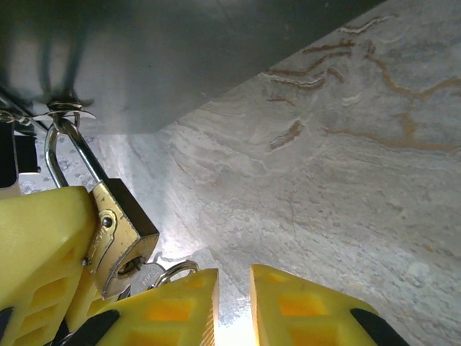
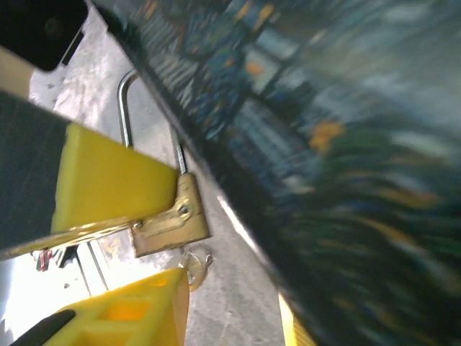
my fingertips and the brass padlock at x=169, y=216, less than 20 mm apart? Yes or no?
no

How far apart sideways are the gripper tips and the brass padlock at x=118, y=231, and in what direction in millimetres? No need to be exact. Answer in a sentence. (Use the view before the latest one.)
The side-to-side move that centers the gripper on the brass padlock at x=118, y=231 is 34 mm to the left.

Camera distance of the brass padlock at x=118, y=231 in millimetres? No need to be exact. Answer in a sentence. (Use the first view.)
The distance from the camera to the brass padlock at x=118, y=231 is 83 mm.

